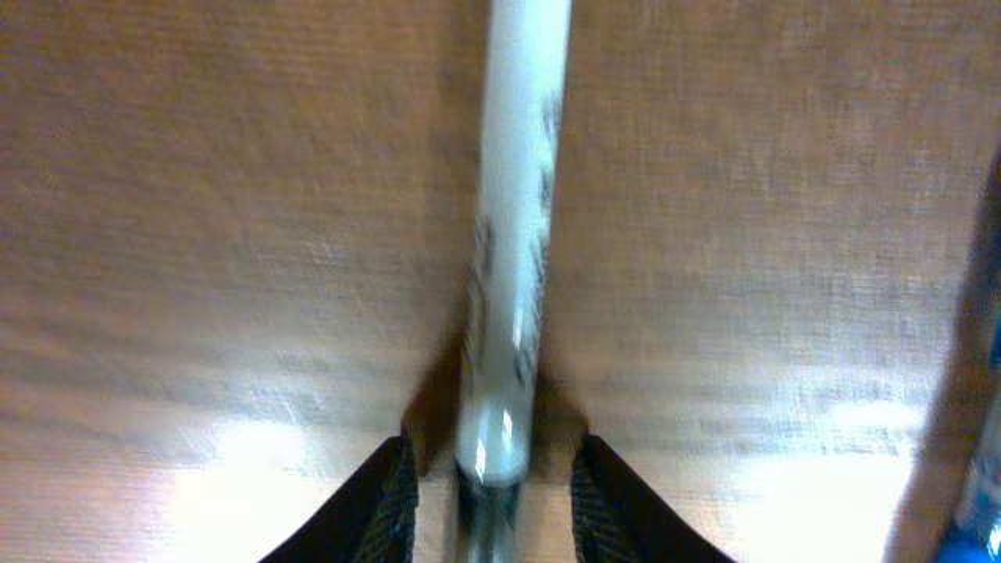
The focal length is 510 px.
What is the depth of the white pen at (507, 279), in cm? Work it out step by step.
True span ≈ 1.1 cm
Edge pixels: (470, 276), (544, 283)
Span in the image = sqrt((544 - 470)^2 + (283 - 276)^2) = 74 px
Distance = focal length * true span / span in the image = 510 * 1.1 / 74 = 7.6 cm
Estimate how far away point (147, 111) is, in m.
0.082
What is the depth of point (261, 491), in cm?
10.2
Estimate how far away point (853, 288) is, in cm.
8.5
